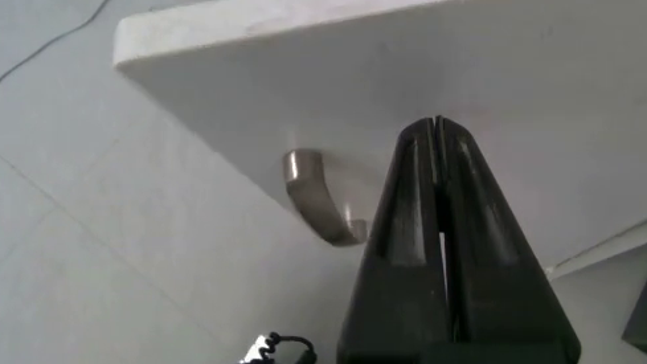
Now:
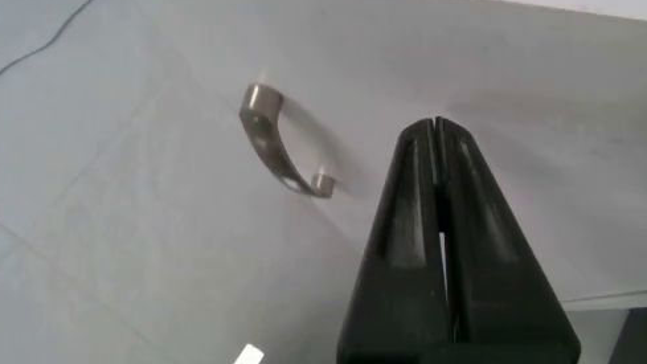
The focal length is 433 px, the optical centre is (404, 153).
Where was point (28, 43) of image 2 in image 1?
[67, 22]
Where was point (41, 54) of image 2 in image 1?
[79, 33]
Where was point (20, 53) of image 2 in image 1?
[60, 32]
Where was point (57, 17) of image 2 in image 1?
out of view
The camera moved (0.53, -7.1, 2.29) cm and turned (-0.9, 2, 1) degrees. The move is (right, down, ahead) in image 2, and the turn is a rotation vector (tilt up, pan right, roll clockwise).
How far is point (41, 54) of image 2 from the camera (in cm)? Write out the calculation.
Same point in image 1: (79, 33)
Lens distortion: small
Corrected for the turn = (79, 33) rotated by (0.9, -2, -1) degrees = (51, 28)
Disparity in y = 28 - 54 = -26 px
Pixels from centre = 28 - 153 = -125 px
Depth = (focal length * move down - pixels from centre * move ahead) / disparity = (433 * (-7.1) - (-125) * 2.29) / (-26) = (-3074.3 - (-286.25)) / (-26) = -2788.05 / (-26) = 107.2 cm
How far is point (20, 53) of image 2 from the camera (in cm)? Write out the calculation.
Same point in image 1: (60, 32)
Lens distortion: small
Corrected for the turn = (60, 32) rotated by (0.9, -2, -1) degrees = (31, 27)
Disparity in y = 27 - 53 = -26 px
Pixels from centre = 27 - 153 = -126 px
Depth = (focal length * move down - pixels from centre * move ahead) / disparity = (433 * (-7.1) - (-126) * 2.29) / (-26) = (-3074.3 - (-288.54)) / (-26) = -2785.76 / (-26) = 107.1 cm
